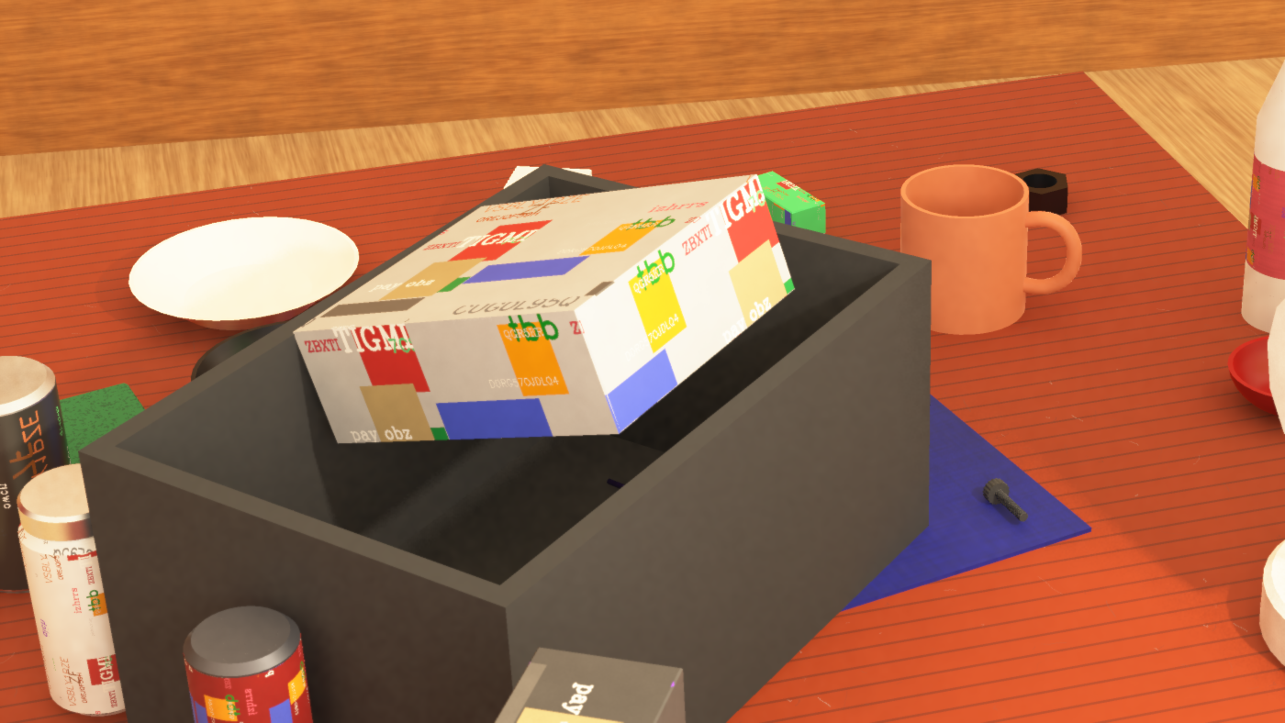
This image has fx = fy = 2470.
Need depth of the mug located at (978, 245) from the camera.
=> The mug located at (978, 245) sits about 1.58 m away.
Camera distance of the box located at (548, 315)?
=> It's roughly 1.18 m from the lens.
Work out how far the point at (372, 722) is from the bolt located at (1000, 494).
=> Roughly 0.44 m in a straight line.
If I'm looking through this camera, how far away is the plate located at (244, 271)?
=> The depth is 1.74 m.
Is the distance from the camera to the point at (374, 623) smaller than the distance from the camera to the bolt located at (1000, 494)?
=> yep
